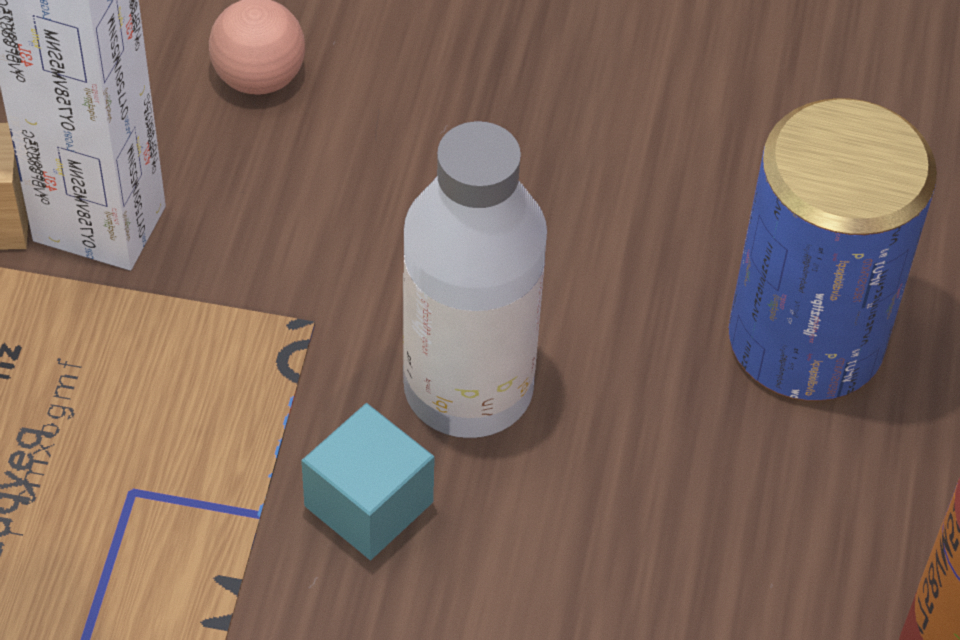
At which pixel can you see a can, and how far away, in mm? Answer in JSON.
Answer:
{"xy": [829, 247], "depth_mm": 880}

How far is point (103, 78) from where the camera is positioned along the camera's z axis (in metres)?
0.898

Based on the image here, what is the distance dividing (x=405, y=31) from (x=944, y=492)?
12.97 inches

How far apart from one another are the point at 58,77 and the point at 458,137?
0.166m

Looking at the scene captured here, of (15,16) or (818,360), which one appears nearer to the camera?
(15,16)

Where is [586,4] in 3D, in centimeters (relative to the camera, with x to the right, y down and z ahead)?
(5.0, -14.7, 109.3)

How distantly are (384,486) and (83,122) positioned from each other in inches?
7.36

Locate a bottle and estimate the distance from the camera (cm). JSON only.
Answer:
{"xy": [473, 286], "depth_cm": 86.8}

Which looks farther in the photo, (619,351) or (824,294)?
(619,351)

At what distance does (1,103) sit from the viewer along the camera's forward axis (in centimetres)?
104.8

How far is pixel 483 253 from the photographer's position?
86.2 centimetres

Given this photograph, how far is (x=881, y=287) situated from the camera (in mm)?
906

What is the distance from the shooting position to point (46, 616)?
2.949 ft

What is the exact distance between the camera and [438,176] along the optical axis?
0.852 meters

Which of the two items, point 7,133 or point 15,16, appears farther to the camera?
point 7,133

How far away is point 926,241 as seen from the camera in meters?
1.019

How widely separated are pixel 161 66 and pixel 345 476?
0.258 metres

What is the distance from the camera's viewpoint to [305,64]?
106.7 cm

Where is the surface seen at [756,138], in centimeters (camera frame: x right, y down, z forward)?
(12.4, -8.1, 104.9)
